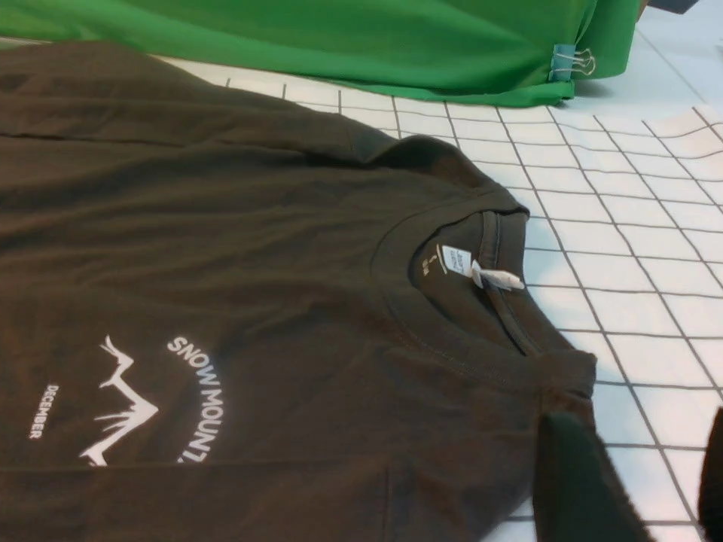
Input: Which one is more distant from the lens: the surface at (236, 99) or the surface at (663, 459)? Reply in plain English.
Output: It's the surface at (236, 99).
Input: Between the surface at (106, 376) and the surface at (663, 459), how far is it? Reply in plain English.
Output: My estimate is 237mm.
Input: Need depth of the surface at (239, 324) from the camera. Reply in plain English.
Output: The surface at (239, 324) sits about 320mm away.
